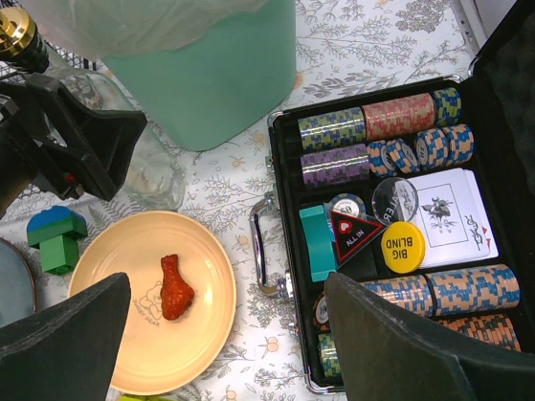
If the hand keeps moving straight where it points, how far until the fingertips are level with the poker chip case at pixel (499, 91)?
Roughly 10.0 in
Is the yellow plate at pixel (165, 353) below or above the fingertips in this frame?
Below
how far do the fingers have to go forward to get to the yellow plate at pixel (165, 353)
Roughly 3.2 in
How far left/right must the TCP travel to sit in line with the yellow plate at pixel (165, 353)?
Left: 2.8 in
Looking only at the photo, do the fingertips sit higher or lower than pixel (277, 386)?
Higher
